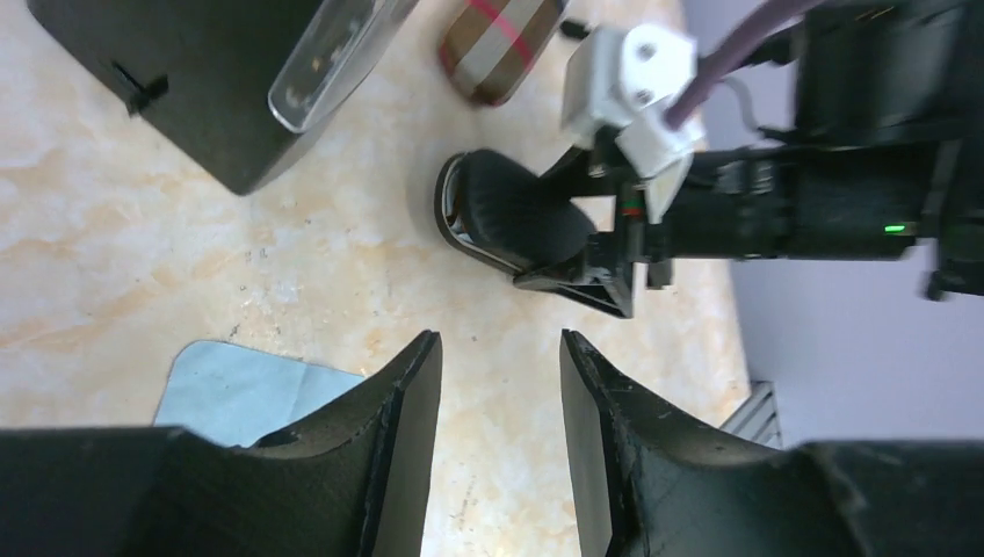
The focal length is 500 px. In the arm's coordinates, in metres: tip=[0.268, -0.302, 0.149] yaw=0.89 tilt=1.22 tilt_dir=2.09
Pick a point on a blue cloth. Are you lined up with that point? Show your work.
Blue cloth: at (244, 389)
Where the gripper would land if lowered vertically: (301, 357)
Error right in the image ≈ -0.025 m
Error up in the image ≈ -0.015 m
Image right, in the arm's axes = (cos(yaw), sin(yaw)) = (cos(0.89), sin(0.89)) = (0.629, 0.777)
Image up, in the arm's axes = (-sin(yaw), cos(yaw)) = (-0.777, 0.629)
Move = error right × image right + error up × image up = -0.025 × (0.629, 0.777) + (-0.015) × (-0.777, 0.629) = (-0.004, -0.029) m
Goal = tip + move = (0.268, -0.302) + (-0.004, -0.029) = (0.264, -0.331) m
Length of the move = √((-0.004)² + (-0.029)²) = 0.029 m
Lined up (within 0.02 m)? 0.029 ≥ 0.02, so no
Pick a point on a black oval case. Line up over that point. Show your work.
Black oval case: at (511, 215)
Where the gripper would land if lowered vertically: (301, 357)
Error right in the image ≈ 0.092 m
Error up in the image ≈ 0.082 m
Image right, in the arm's axes = (cos(yaw), sin(yaw)) = (cos(0.89), sin(0.89)) = (0.629, 0.777)
Image up, in the arm's axes = (-sin(yaw), cos(yaw)) = (-0.777, 0.629)
Move = error right × image right + error up × image up = 0.092 × (0.629, 0.777) + 0.082 × (-0.777, 0.629) = (-0.006, 0.123) m
Goal = tip + move = (0.268, -0.302) + (-0.006, 0.123) = (0.262, -0.179) m
Length of the move = √((-0.006)² + 0.123²) = 0.123 m
Lined up to begin with (within 0.02 m)? 0.123 ≥ 0.02, so no
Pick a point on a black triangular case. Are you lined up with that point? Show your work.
Black triangular case: at (197, 94)
Where the gripper would land if lowered vertically: (301, 357)
Error right in the image ≈ -0.067 m
Error up in the image ≈ 0.095 m
Image right, in the arm's axes = (cos(yaw), sin(yaw)) = (cos(0.89), sin(0.89)) = (0.629, 0.777)
Image up, in the arm's axes = (-sin(yaw), cos(yaw)) = (-0.777, 0.629)
Move = error right × image right + error up × image up = -0.067 × (0.629, 0.777) + 0.095 × (-0.777, 0.629) = (-0.116, 0.008) m
Goal = tip + move = (0.268, -0.302) + (-0.116, 0.008) = (0.152, -0.294) m
Length of the move = √((-0.116)² + 0.008²) = 0.116 m
Lined up (within 0.02 m)? 0.116 ≥ 0.02, so no
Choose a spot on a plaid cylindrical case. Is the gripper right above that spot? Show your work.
Plaid cylindrical case: at (503, 29)
Where the gripper would land if lowered vertically: (301, 357)
Error right in the image ≈ 0.095 m
Error up in the image ≈ 0.211 m
Image right, in the arm's axes = (cos(yaw), sin(yaw)) = (cos(0.89), sin(0.89)) = (0.629, 0.777)
Image up, in the arm's axes = (-sin(yaw), cos(yaw)) = (-0.777, 0.629)
Move = error right × image right + error up × image up = 0.095 × (0.629, 0.777) + 0.211 × (-0.777, 0.629) = (-0.104, 0.207) m
Goal = tip + move = (0.268, -0.302) + (-0.104, 0.207) = (0.164, -0.095) m
Length of the move = √((-0.104)² + 0.207²) = 0.232 m
Lined up (within 0.02 m)? 0.232 ≥ 0.02, so no
